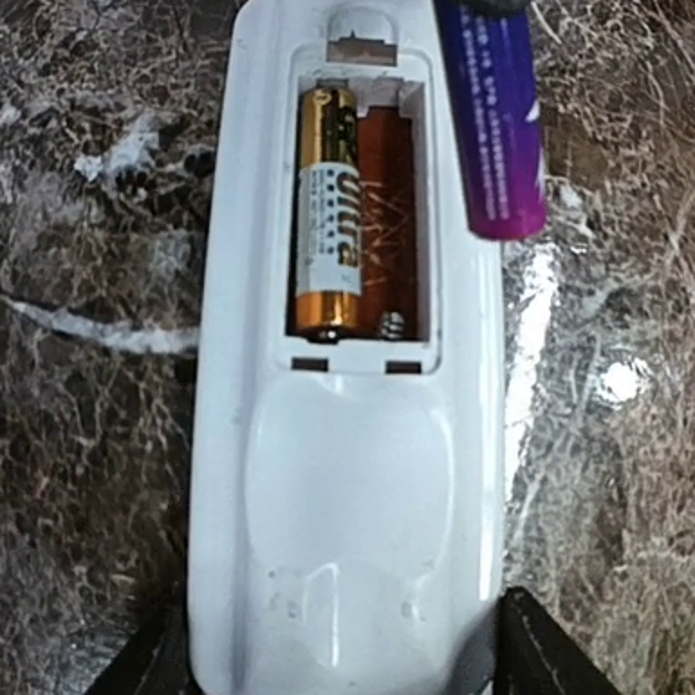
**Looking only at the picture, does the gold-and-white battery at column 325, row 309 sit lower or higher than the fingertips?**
The gold-and-white battery at column 325, row 309 is higher in the picture.

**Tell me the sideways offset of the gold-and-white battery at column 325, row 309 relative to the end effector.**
Around 4 millimeters left.

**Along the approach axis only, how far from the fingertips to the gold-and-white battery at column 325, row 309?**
20 millimeters.

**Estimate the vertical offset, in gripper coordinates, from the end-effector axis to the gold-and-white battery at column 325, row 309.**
It's 48 millimeters up in the gripper's frame.

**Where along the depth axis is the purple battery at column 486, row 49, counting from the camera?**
The purple battery at column 486, row 49 sits about 60 millimeters away.

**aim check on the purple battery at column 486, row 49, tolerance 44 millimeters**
No.

